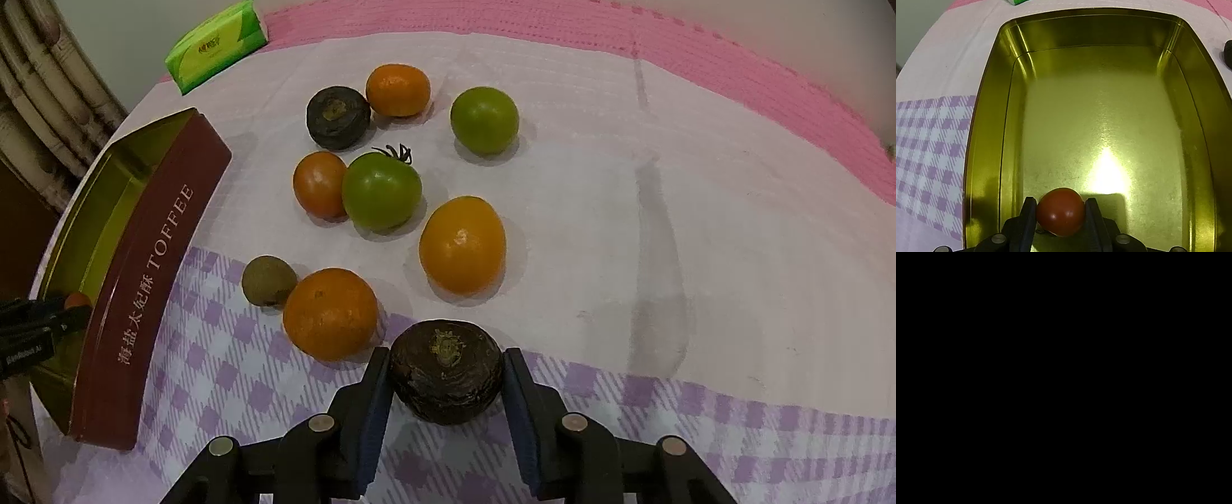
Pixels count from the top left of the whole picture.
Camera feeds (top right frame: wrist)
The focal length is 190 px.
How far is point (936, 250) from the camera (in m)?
0.063
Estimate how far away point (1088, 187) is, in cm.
13.3
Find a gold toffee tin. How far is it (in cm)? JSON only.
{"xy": [984, 129], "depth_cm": 11.9}
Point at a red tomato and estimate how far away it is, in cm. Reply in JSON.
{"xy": [1060, 211], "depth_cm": 10.4}
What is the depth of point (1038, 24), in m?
0.143
